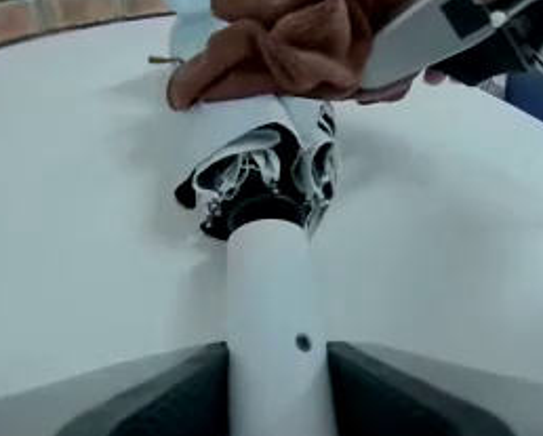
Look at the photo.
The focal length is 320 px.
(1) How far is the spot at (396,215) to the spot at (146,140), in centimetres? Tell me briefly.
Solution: roughly 17.4 cm
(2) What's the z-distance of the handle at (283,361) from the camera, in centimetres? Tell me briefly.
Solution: Looks like 9.4 cm.
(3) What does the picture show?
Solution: A gripper holds the white handle of what looks like a folded umbrella over a white table, with a brown cloth and another gripper-like device at the far end.
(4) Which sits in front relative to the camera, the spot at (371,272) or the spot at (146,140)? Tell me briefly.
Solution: the spot at (371,272)
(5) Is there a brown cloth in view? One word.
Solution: Yes
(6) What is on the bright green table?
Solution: The table is white, not green.
